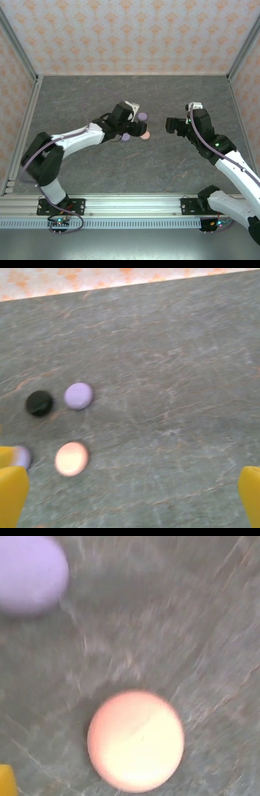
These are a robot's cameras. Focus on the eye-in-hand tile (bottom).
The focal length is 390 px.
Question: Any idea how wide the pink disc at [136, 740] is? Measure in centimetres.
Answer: About 4.8cm.

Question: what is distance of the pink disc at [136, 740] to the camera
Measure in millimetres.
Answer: About 188mm.

